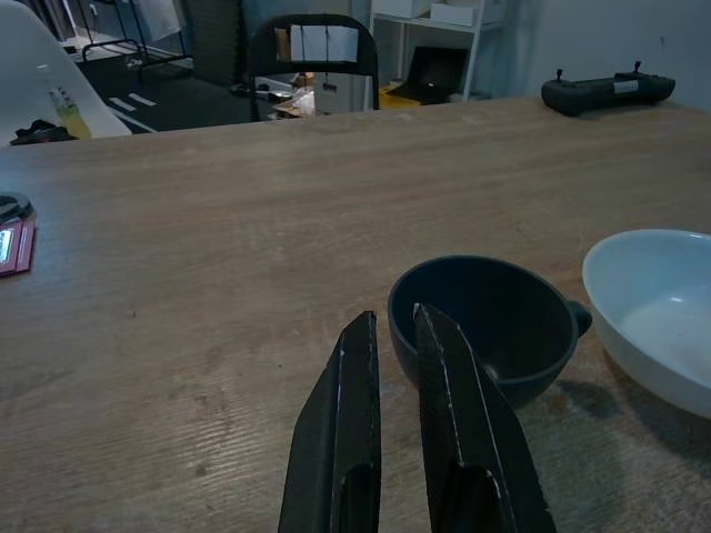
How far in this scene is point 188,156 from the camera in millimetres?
539

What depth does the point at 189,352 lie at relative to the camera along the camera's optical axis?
11.38 inches

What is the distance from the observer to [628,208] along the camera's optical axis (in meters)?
0.44

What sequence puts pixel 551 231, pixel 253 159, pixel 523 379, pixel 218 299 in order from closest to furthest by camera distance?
pixel 523 379 < pixel 218 299 < pixel 551 231 < pixel 253 159

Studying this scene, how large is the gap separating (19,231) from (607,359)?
1.549ft

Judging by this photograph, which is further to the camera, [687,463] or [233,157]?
[233,157]

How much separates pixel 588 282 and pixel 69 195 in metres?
0.47

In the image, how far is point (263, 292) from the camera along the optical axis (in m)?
0.34

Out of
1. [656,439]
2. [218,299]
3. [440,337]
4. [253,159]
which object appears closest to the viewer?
[440,337]

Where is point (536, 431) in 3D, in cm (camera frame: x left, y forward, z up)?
(-9.3, 24.3, -8.6)

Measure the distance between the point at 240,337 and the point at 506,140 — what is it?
441mm

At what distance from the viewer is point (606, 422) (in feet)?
0.81

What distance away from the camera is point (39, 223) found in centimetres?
41.4

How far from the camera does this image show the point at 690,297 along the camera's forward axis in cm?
30.9

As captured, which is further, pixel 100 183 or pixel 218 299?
pixel 100 183

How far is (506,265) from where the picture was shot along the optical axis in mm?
259

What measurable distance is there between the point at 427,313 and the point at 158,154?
53.1cm

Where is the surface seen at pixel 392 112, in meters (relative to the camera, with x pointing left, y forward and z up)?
(-0.048, 0.666, 0.229)

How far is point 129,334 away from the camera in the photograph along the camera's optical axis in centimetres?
30.1

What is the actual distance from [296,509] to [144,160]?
1.805ft

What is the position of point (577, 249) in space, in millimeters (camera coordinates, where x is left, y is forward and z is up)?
(-183, 385, 17)

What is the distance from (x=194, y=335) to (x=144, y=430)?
71mm

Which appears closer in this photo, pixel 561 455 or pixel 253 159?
pixel 561 455
